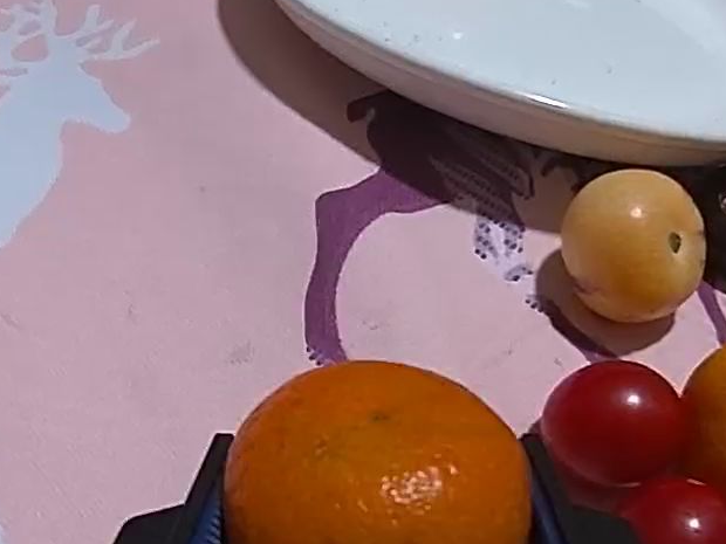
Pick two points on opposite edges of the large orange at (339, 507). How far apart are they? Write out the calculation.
Physical size ≈ 4.3 cm
Opposite edges: (225, 507), (528, 507)
Size in the image = 528 − 225 = 303 px
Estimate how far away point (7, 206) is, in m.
0.183
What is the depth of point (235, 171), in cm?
20.6
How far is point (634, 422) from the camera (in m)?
0.137
